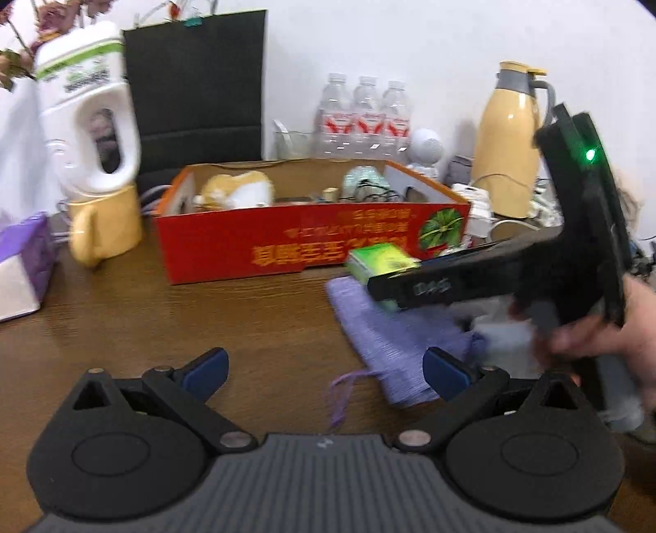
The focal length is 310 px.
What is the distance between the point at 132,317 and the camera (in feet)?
0.74

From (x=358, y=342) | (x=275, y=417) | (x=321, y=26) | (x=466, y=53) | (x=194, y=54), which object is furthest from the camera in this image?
(x=466, y=53)

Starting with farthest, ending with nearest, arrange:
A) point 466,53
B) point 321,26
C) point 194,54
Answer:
point 466,53 → point 321,26 → point 194,54

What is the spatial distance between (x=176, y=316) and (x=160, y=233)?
0.07 m

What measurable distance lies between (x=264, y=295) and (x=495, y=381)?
0.21 meters

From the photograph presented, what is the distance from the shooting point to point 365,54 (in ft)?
1.63

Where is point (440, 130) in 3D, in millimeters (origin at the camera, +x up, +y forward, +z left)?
(336, 624, -264)

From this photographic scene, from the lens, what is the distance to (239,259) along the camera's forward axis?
0.892 feet

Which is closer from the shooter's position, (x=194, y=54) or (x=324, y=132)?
(x=194, y=54)

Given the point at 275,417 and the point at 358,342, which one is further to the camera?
the point at 358,342

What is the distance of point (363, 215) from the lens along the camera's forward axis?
0.919ft

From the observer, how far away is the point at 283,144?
0.54 m

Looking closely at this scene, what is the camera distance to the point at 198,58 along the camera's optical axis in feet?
1.17

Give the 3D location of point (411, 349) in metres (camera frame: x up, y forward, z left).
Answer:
(-0.050, 0.198, -0.057)

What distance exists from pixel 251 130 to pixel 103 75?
0.26 m

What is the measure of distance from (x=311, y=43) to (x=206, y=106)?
0.819 ft

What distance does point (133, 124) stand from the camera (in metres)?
0.28

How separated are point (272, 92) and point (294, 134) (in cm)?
9.8

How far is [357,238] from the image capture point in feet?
0.96

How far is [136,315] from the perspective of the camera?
227mm

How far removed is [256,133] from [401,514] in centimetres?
49.5

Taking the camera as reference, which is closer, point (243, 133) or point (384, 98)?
point (243, 133)

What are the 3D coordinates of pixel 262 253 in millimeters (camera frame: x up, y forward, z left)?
(20, 275, 58)
